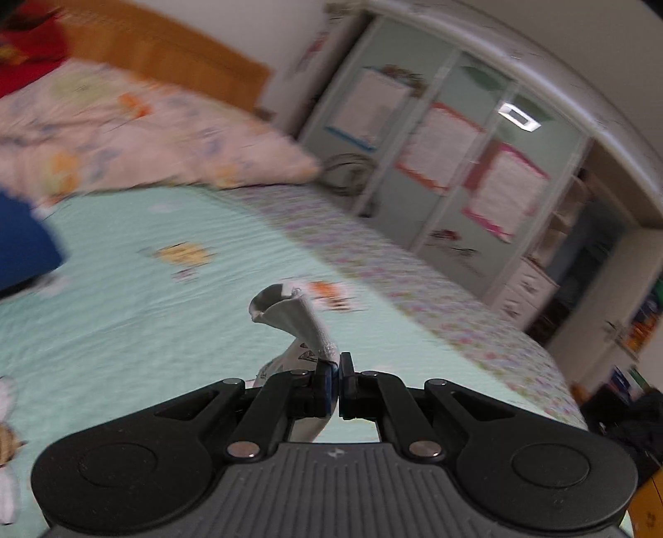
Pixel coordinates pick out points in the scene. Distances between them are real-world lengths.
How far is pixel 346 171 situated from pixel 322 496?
8.104ft

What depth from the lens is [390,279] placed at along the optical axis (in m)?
1.01

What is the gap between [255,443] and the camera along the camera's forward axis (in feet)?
0.21

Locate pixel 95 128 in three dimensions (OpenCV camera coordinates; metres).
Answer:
(-0.529, -0.349, 0.462)

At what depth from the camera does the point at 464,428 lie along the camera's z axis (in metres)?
0.07

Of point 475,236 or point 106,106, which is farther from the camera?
point 475,236

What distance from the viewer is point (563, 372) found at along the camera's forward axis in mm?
2239

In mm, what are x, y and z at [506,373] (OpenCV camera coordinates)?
(544, 276, 844)

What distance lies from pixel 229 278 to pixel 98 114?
0.53 meters

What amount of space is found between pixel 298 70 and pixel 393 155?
979 millimetres

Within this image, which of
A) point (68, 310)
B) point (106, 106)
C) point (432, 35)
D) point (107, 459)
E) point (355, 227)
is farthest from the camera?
point (432, 35)

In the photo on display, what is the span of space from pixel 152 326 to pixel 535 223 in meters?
2.46

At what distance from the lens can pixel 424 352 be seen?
676 mm

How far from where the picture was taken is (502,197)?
2.02 meters

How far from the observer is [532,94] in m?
1.69

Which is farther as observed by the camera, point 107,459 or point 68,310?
point 68,310

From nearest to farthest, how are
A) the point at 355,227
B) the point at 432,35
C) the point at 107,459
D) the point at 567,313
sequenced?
the point at 107,459
the point at 355,227
the point at 432,35
the point at 567,313

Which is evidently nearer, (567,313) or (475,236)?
(475,236)

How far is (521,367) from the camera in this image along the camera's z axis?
3.188ft

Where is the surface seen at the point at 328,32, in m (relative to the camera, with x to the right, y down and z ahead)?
(-0.044, -1.924, 1.762)

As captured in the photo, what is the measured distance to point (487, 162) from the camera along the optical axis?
1982mm

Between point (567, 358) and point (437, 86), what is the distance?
8.852 feet

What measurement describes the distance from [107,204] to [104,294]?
28.8cm
